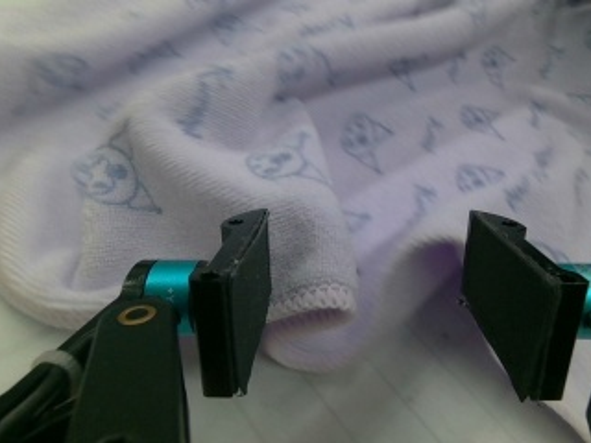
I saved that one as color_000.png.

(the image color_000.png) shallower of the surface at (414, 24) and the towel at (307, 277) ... The towel at (307, 277).
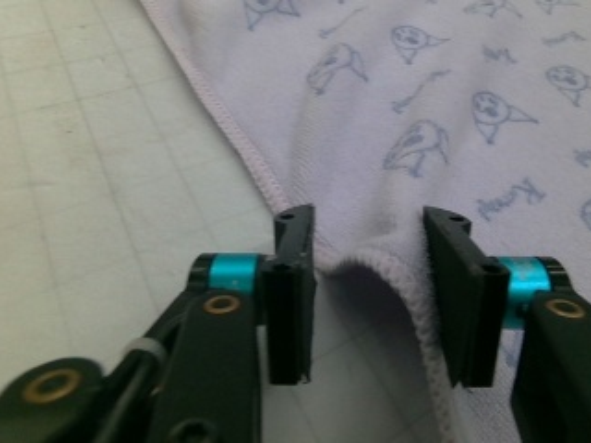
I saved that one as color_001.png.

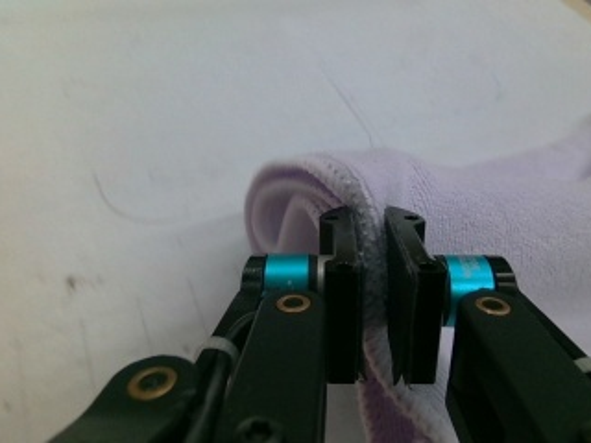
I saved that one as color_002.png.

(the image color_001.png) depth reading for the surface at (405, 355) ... 9.5 cm.
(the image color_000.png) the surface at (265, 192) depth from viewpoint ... 12.4 cm.
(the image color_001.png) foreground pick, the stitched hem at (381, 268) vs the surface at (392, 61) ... The stitched hem at (381, 268).
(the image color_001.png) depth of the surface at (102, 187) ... 12.5 cm.
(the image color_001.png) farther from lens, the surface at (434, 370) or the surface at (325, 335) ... The surface at (325, 335).
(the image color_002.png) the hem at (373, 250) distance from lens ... 10.2 cm.
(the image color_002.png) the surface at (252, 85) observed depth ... 24.1 cm.
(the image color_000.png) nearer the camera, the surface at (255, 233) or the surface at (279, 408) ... The surface at (255, 233).
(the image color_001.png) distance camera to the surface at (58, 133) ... 13.6 cm.
